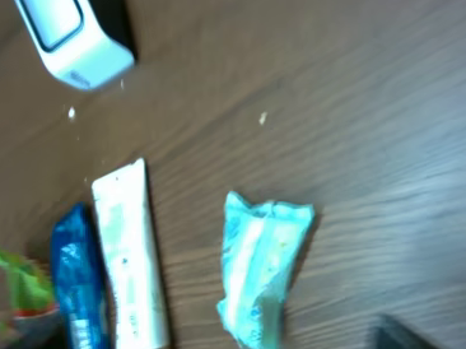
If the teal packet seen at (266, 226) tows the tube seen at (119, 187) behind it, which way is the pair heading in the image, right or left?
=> Right.
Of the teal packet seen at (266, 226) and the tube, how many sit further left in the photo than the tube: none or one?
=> None.
